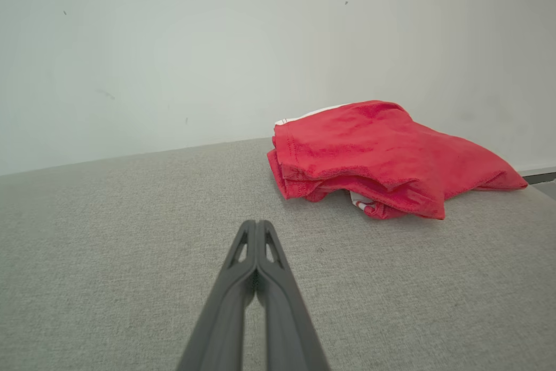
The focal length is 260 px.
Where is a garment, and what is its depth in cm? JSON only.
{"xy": [356, 148], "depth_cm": 23.4}
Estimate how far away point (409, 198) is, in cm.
21.4
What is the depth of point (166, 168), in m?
0.361
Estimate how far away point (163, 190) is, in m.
0.310
